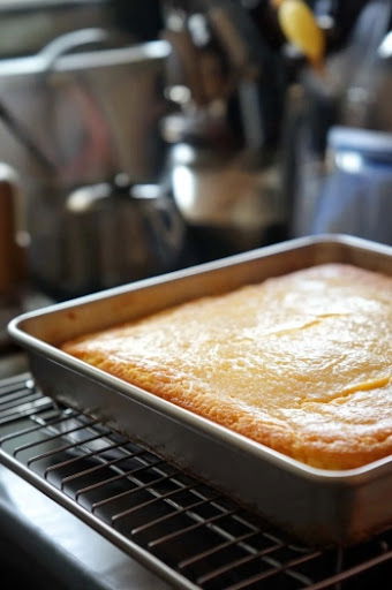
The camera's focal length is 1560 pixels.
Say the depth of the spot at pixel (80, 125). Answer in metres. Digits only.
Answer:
2.306
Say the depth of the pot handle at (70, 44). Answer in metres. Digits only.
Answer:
2.189
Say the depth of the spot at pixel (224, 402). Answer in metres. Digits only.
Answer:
1.525
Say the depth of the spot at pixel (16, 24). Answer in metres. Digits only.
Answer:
2.512
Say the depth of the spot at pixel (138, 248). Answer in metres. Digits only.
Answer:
2.137
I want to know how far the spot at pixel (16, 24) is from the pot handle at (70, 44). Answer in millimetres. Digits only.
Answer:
353
